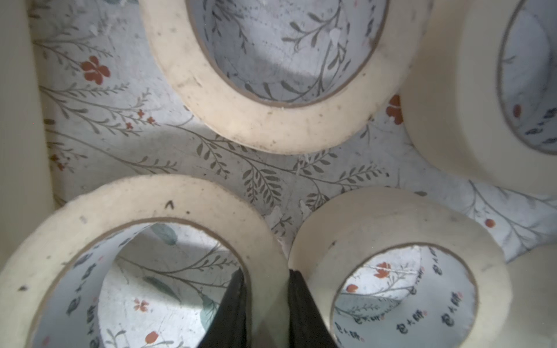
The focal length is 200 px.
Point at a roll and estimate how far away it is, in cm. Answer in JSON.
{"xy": [285, 73], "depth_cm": 11.5}
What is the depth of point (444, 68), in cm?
8.9
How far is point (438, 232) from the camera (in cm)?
9.8
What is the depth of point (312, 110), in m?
0.08
